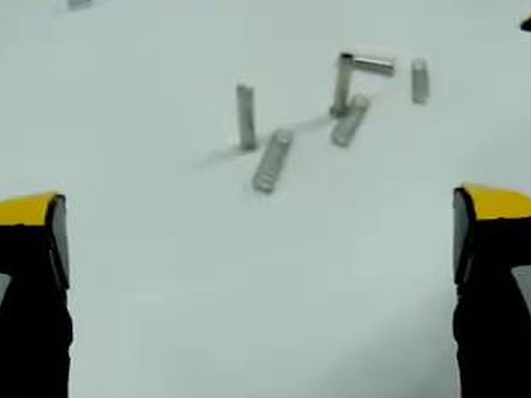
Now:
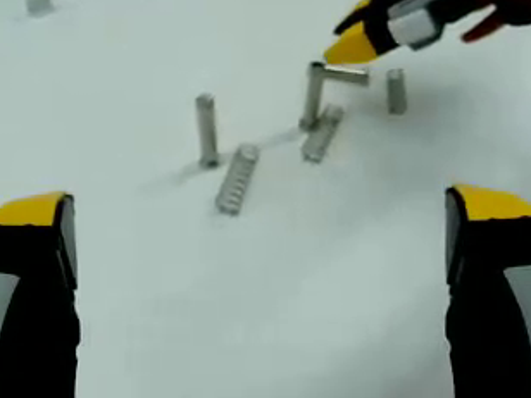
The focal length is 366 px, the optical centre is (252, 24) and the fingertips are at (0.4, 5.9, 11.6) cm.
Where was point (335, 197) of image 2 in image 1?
[362, 181]
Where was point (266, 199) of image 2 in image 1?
[298, 182]
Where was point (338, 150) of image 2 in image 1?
[365, 136]
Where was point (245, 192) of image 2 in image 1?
[279, 174]
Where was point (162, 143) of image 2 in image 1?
[202, 129]
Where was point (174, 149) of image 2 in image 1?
[211, 134]
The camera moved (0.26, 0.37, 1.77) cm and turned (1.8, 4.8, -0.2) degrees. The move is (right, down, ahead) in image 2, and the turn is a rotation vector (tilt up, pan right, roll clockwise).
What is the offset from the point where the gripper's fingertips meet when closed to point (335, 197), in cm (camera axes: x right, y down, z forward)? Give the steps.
Same point in image 1: (362, 181)
Lens distortion: too large to triangulate
Depth ~ 21.8 cm
Right of the camera ~ 5.5 cm
Down from the camera ~ 11.5 cm
Offset = (right, down, depth) - fingertips = (5.5, 11.5, 21.8) - (0.4, 5.9, 11.6) = (5.1, 5.6, 10.2) cm
Is that point where the fingertips would close? no
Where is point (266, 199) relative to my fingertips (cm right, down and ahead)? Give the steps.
Same point in image 1: (298, 182)
Lens distortion: too large to triangulate
Depth ~ 21.8 cm
Right of the camera ~ 0.9 cm
Down from the camera ~ 11.4 cm
Offset = (right, down, depth) - fingertips = (0.9, 11.4, 21.8) - (0.4, 5.9, 11.6) = (0.5, 5.5, 10.2) cm
Is that point where the fingertips would close? no
